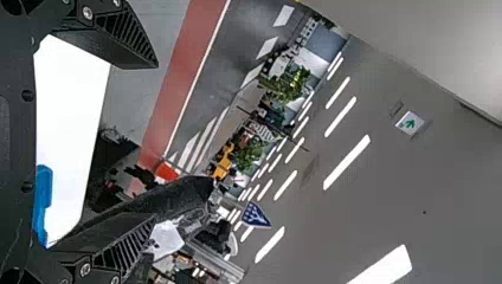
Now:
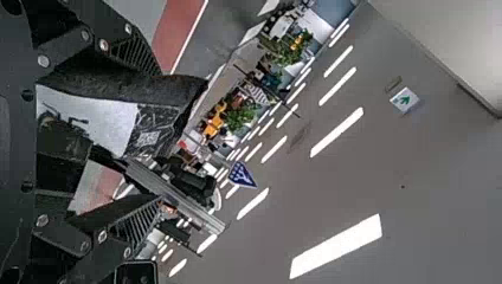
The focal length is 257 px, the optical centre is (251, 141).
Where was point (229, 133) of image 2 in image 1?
[238, 173]
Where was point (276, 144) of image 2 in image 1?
[287, 180]
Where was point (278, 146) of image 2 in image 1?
[289, 181]
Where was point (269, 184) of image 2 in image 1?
[283, 221]
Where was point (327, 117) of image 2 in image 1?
[335, 148]
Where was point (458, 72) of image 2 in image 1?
[458, 93]
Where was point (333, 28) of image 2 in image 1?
[328, 63]
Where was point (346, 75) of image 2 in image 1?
[347, 105]
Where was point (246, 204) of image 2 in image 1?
[263, 245]
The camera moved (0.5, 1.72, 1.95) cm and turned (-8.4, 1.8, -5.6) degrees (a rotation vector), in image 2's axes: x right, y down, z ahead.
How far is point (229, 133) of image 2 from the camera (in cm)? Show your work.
Same point in image 1: (238, 173)
Lens distortion: small
Without the rotation = (238, 173) rotated by (8.4, -1.8, 5.6) degrees = (229, 133)
Disparity in x = 229 - 229 = 0 px, too small to triangulate
Depth by eye: about 1138.3 cm
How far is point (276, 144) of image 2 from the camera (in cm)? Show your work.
Same point in image 1: (287, 180)
Lens distortion: small
Without the rotation = (287, 180) rotated by (8.4, -1.8, 5.6) degrees = (276, 145)
Disparity in y = 145 - 144 = 1 px, too small to triangulate
Depth by eye: about 802.7 cm
